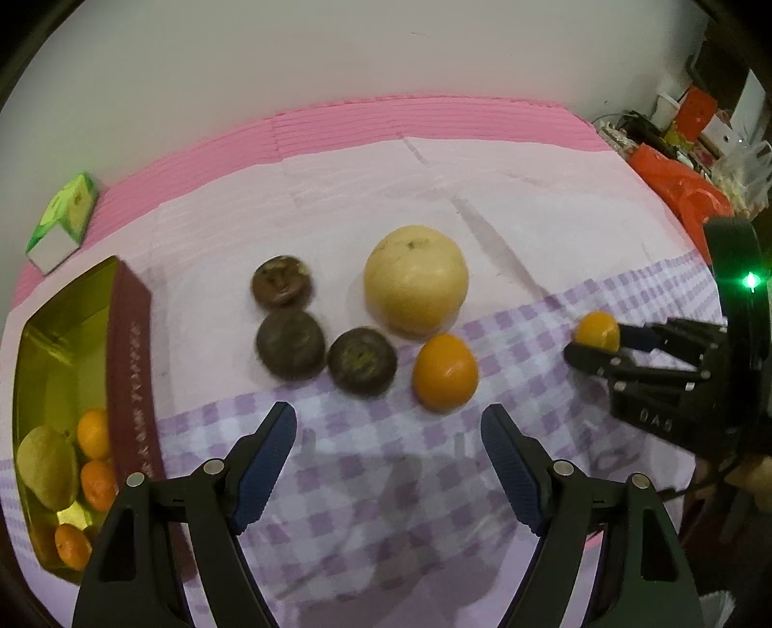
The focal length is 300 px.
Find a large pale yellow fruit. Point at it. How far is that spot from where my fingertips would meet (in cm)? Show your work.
Where the fingertips would meet: at (386, 404), depth ≈ 13.1 cm
Large pale yellow fruit: at (416, 276), depth ≈ 15.4 cm
Forward = object depth − fingertip depth = 15.4 − 13.1 = 2.3 cm
Right of the fingertips ≈ 1.6 cm
Down from the fingertips ≈ -6.1 cm
Straight-line distance = √(forward² + right² + down²) = √(2.3² + 1.6² + (-6.1)²) = 6.7 cm
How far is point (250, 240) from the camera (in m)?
0.214
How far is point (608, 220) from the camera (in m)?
0.268
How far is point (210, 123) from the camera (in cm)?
28.7
